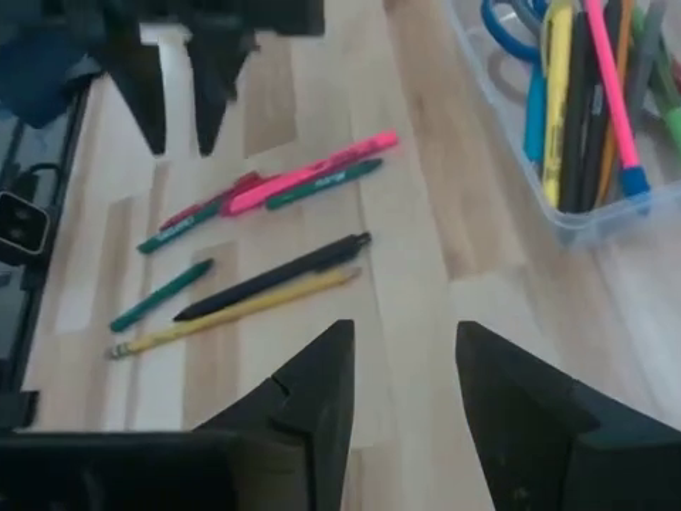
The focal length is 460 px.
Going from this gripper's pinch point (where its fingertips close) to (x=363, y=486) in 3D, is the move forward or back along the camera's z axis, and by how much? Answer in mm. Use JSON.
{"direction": "forward", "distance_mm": 126}

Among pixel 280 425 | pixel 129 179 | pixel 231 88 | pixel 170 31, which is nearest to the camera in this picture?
pixel 280 425

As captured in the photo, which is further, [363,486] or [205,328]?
[205,328]

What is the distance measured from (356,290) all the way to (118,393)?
0.580 feet

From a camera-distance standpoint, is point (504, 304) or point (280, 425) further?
point (504, 304)

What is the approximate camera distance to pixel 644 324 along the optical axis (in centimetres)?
21.9

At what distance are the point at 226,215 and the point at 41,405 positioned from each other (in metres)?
0.186

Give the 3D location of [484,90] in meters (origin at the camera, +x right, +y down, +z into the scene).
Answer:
(0.100, -0.115, 0.316)

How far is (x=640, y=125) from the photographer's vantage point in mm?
260

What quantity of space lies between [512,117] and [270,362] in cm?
22.1

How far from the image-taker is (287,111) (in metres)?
0.378

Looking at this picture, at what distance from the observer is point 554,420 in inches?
2.42

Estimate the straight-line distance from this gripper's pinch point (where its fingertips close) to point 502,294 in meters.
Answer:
0.161

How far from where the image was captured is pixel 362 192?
0.315 m

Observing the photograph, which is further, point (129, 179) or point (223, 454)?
point (129, 179)

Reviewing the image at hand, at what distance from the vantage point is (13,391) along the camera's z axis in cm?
35.0

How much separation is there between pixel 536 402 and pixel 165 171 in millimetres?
388

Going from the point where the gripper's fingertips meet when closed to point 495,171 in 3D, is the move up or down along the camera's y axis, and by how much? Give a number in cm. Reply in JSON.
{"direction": "up", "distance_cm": 7.3}

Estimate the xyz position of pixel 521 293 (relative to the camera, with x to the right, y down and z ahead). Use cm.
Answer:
(9.9, 2.1, 24.8)

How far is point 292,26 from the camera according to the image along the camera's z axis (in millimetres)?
266

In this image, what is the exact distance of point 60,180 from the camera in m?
0.446

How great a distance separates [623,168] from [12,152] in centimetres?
247.3

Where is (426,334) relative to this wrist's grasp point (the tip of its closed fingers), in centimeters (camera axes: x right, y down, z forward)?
(3.2, 2.5, 14.8)

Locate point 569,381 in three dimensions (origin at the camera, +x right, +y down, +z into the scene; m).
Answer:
(0.037, 0.021, 0.073)

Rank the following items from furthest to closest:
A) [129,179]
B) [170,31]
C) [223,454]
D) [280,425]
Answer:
[170,31]
[129,179]
[280,425]
[223,454]

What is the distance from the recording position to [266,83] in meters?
0.403

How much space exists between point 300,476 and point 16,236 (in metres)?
0.412
